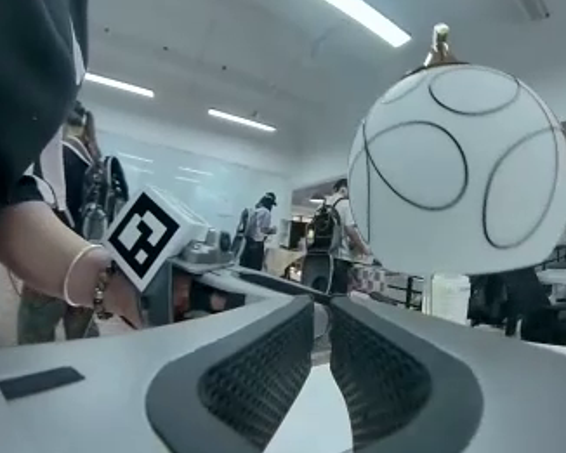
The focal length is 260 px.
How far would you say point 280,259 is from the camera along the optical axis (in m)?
4.078

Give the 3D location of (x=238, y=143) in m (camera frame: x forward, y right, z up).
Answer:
(5.480, -0.988, 1.765)

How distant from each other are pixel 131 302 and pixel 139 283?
3.7 centimetres

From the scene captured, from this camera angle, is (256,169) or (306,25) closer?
(306,25)

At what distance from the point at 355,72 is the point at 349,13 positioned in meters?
2.234

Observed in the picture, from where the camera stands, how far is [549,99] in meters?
1.548

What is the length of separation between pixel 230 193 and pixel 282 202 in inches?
46.46

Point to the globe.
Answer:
(459,170)

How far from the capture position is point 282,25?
9.329 feet

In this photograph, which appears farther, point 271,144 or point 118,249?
point 271,144

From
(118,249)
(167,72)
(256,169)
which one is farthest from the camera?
(256,169)

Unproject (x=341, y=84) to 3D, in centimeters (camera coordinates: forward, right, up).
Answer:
(405.6, 99.2, 247.4)

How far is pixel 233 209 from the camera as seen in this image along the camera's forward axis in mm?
5548

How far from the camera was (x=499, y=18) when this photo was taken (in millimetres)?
1752

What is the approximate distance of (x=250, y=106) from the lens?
5.092 meters

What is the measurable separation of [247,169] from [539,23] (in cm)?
547.5

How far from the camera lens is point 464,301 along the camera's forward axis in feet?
1.690

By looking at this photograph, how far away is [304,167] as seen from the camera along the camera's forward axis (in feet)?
18.282
